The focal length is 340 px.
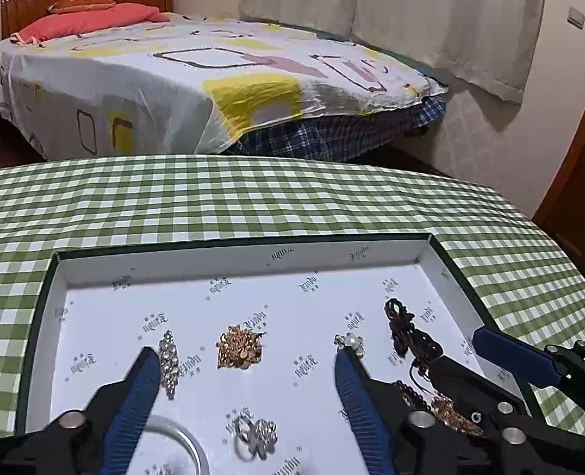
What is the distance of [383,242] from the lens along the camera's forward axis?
0.295m

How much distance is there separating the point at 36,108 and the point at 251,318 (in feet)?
3.724

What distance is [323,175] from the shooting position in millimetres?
470

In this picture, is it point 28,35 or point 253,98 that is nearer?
point 253,98

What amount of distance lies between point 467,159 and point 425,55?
565 millimetres

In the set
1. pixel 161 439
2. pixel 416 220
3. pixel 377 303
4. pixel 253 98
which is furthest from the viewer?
pixel 253 98

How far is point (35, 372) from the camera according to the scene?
14.1 cm

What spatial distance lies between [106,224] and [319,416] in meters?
0.261

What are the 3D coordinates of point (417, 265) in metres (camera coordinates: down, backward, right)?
(0.026, -0.321, 0.126)

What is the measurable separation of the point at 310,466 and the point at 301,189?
323 mm

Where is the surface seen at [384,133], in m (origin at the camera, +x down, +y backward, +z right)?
(-0.358, -1.087, 0.321)

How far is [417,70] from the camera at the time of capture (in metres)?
1.430

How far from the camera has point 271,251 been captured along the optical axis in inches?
10.35

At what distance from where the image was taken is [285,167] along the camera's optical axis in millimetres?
466

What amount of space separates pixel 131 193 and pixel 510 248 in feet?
1.661

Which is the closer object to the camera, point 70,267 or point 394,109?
point 70,267

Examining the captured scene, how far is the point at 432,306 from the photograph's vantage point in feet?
0.925

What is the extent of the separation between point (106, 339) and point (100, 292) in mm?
45

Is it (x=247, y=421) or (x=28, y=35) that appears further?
(x=28, y=35)

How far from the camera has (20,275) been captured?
0.217m

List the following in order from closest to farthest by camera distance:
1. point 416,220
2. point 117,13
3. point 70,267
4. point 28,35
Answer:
1. point 70,267
2. point 416,220
3. point 28,35
4. point 117,13

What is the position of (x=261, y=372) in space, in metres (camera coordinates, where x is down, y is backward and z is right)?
(0.087, -0.204, -0.019)

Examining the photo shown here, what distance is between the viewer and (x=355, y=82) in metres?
0.875
